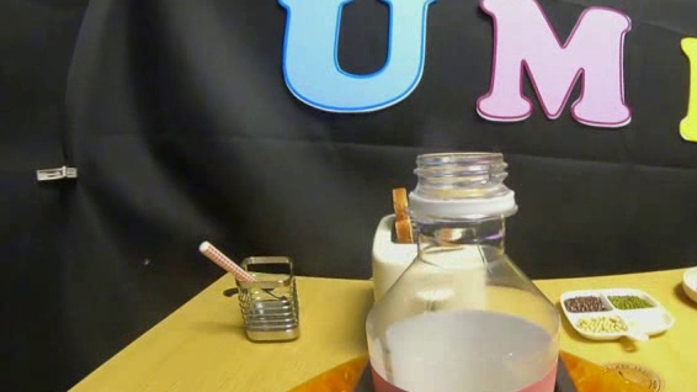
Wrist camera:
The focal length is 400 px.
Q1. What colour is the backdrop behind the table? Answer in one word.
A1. Black

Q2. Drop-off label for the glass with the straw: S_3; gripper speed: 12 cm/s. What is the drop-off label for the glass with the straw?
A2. The drop-off label for the glass with the straw is S_3.

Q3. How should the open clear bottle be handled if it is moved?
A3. Keep it upright and move it slowly, because it has no lid and could spill.

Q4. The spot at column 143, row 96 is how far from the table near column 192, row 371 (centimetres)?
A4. Roughly 60.1 cm in a straight line.

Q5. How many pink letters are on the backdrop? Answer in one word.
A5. One

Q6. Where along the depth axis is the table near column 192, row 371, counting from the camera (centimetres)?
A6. Estimated at 41.2 cm.

